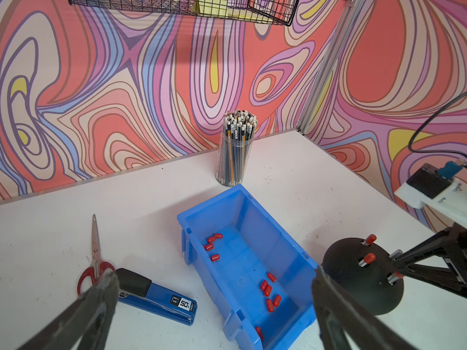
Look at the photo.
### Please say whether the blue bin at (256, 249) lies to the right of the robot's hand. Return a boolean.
True

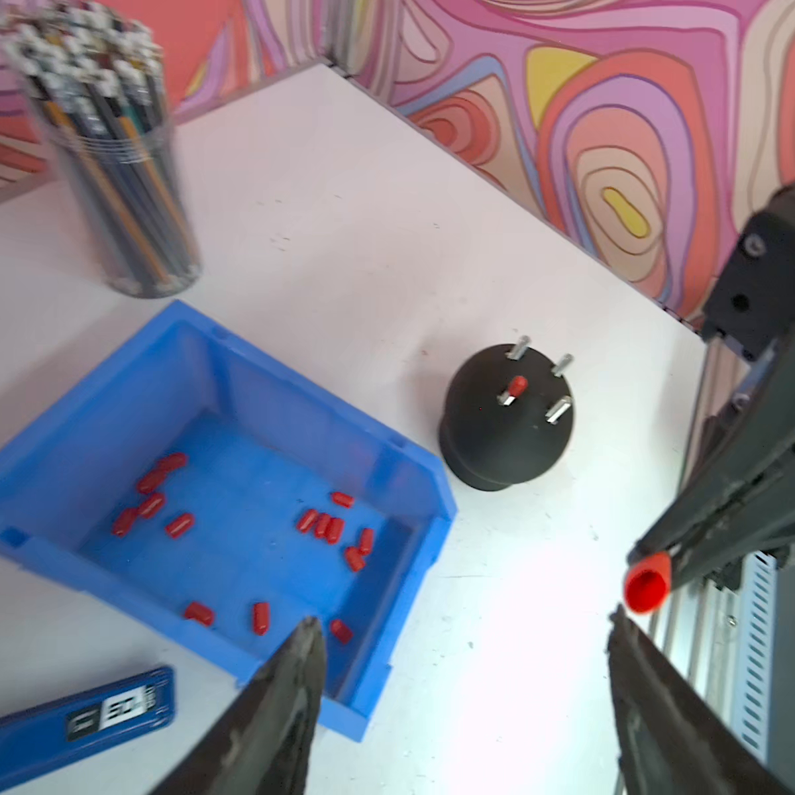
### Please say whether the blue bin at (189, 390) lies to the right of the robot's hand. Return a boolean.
False

